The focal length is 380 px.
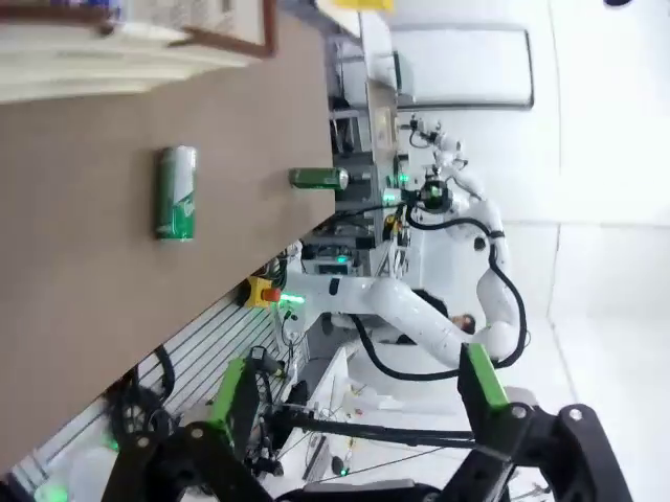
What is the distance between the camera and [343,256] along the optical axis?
3153mm

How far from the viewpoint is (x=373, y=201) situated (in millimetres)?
2651

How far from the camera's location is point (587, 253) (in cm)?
408.0

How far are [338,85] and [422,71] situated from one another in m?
0.978

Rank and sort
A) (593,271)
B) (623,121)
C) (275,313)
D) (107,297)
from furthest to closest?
(593,271) > (623,121) > (275,313) > (107,297)

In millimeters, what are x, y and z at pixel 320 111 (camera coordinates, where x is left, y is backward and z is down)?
(46, -1084, -438)

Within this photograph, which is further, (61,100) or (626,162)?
(626,162)

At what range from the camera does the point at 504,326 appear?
3.207 ft

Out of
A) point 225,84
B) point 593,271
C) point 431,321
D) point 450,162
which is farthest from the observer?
point 593,271

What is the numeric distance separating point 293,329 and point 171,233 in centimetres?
75.9

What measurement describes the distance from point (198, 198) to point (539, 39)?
4.406 metres

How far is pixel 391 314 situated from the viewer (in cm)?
101.6

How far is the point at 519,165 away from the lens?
4003 millimetres

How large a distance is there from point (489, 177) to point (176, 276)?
4295 millimetres

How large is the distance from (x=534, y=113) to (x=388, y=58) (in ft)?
6.822

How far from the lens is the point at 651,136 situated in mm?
3251

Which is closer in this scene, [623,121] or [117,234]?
[117,234]

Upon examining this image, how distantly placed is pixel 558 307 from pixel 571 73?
298.8 cm

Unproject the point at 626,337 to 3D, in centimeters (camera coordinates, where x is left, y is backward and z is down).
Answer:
(-358.0, -363.3, 98.9)

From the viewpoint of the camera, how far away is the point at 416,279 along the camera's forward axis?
9.723 feet

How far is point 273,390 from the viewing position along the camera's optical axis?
112.7 cm

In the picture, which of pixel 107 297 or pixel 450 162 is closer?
pixel 107 297

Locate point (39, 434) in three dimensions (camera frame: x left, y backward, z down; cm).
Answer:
(32.3, -28.7, 19.3)
